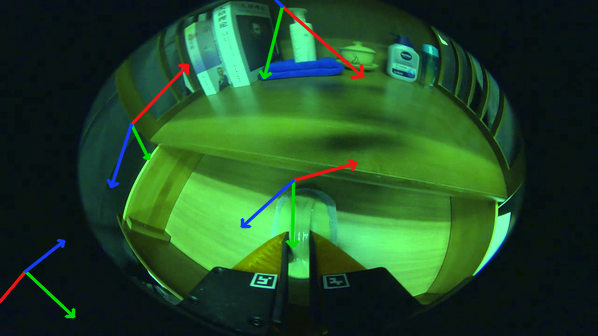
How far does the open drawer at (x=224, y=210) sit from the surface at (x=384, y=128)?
8.9 in
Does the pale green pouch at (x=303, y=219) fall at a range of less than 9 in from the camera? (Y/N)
Y
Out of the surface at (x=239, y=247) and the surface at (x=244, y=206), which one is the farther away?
the surface at (x=244, y=206)
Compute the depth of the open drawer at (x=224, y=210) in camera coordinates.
7.8 in
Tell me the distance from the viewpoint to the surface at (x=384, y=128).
4.1 in
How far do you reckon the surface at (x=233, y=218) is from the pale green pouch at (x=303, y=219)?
4.5 in
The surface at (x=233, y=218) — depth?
7.4 in
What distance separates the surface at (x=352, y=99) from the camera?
5.3 in
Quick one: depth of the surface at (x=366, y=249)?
5.7 in
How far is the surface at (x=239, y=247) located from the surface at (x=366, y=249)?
6.1 in
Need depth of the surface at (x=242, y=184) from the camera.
8.8 in
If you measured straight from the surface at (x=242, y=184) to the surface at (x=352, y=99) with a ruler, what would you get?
7.9 in
